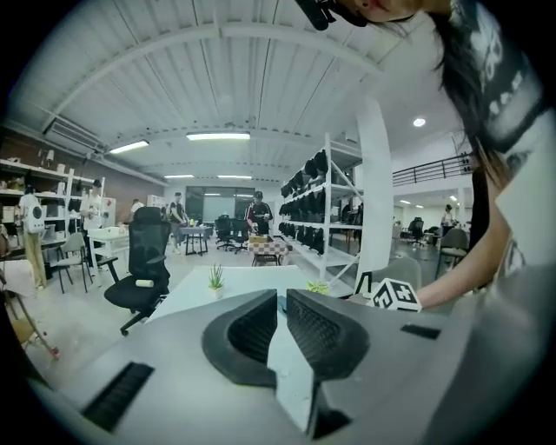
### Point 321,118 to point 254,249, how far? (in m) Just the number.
2.647

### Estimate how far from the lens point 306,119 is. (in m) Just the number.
2.044

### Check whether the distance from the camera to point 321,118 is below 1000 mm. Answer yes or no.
no

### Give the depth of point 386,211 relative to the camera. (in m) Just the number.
1.131

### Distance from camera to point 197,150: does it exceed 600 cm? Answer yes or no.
no

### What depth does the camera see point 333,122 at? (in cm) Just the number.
203.4

